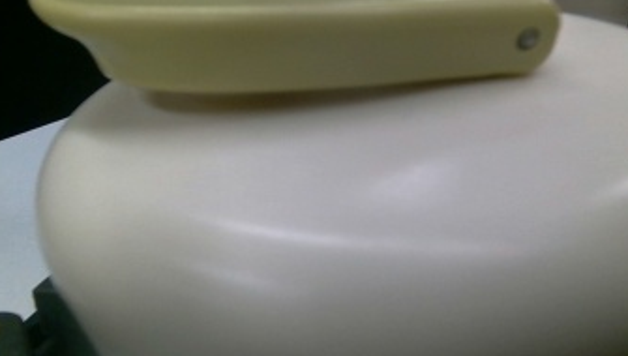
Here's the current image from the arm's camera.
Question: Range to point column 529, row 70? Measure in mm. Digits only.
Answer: 64

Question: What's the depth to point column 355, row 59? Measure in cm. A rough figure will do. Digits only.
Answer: 6

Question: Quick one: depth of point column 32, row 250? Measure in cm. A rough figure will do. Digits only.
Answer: 21

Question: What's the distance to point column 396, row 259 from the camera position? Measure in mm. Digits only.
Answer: 41

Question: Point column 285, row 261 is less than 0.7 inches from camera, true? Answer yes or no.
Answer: No.

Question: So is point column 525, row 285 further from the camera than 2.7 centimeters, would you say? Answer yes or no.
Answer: Yes.

